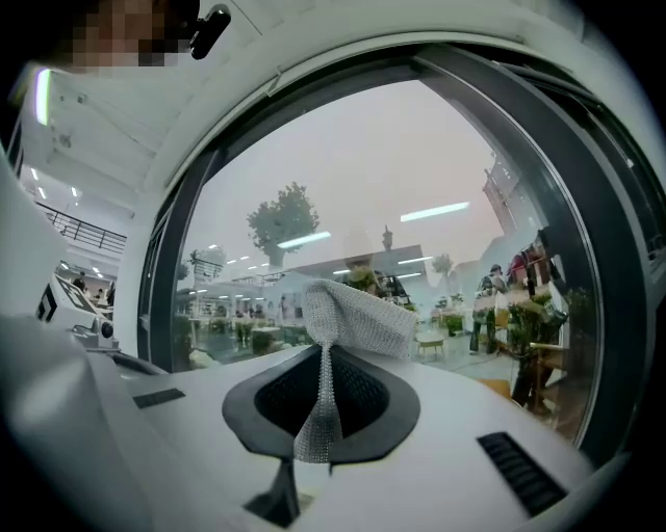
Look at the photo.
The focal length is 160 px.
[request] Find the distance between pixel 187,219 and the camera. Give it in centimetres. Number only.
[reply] 79.5
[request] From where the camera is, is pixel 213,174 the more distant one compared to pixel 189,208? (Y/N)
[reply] Y
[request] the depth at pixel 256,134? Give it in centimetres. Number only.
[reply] 95.1
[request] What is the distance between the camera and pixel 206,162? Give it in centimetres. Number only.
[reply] 90.4
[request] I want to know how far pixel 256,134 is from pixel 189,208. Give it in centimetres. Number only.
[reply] 75.6
